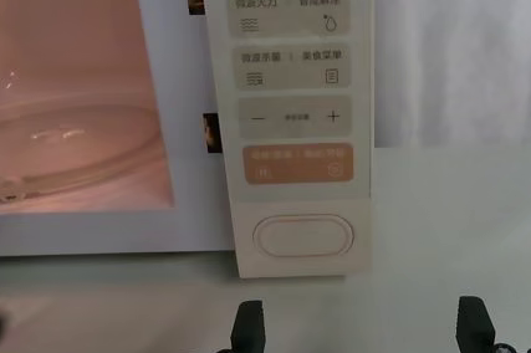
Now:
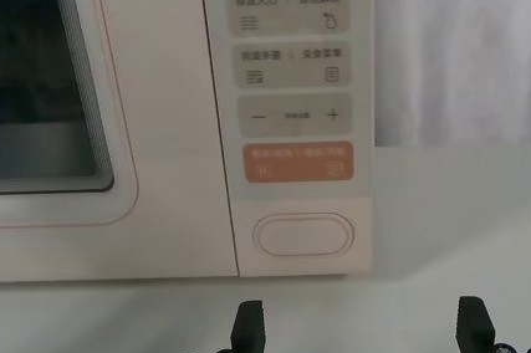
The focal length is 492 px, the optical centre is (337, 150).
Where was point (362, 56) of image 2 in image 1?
[362, 58]
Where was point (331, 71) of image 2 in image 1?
[331, 73]
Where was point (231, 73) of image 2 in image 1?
[232, 75]
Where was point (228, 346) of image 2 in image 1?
[228, 346]
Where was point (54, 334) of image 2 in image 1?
[54, 335]
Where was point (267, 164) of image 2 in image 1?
[268, 165]
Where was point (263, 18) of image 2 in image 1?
[263, 19]
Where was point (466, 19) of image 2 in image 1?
[467, 20]
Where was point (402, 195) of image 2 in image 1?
[402, 196]
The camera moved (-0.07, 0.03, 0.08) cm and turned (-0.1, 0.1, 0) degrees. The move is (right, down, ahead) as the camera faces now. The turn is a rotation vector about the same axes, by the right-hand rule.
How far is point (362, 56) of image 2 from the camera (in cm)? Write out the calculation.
Match in image 1: (362, 58)
Lens distortion: small
Without the rotation = (362, 58) rotated by (0.1, -0.1, 0) degrees = (361, 57)
Parallax in x = 361 - 362 = -1 px, too small to triangulate
Depth by eye: about 24.0 cm
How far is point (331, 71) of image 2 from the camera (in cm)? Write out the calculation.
Match in image 1: (331, 73)
Lens distortion: small
Without the rotation = (331, 73) rotated by (0.1, -0.1, 0) degrees = (330, 72)
Parallax in x = 330 - 331 = -1 px, too small to triangulate
Depth by eye: about 24.2 cm
